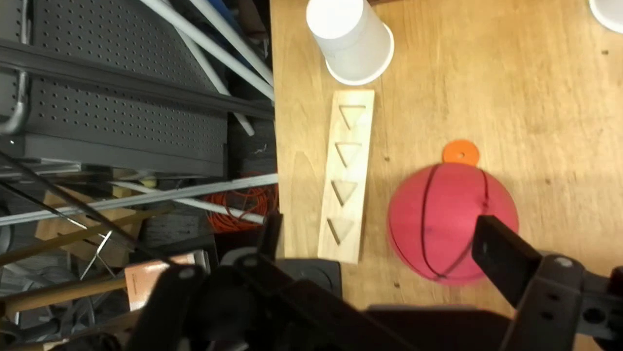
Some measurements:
Carrying the pale wooden strip to the pinkish-red basketball means a horizontal move to the right in the frame.
Since the orange disc won't move, the pale wooden strip must go to the right in the image to meet it.
The answer for where the pinkish-red basketball is vertically in the image relative to the orange disc is down.
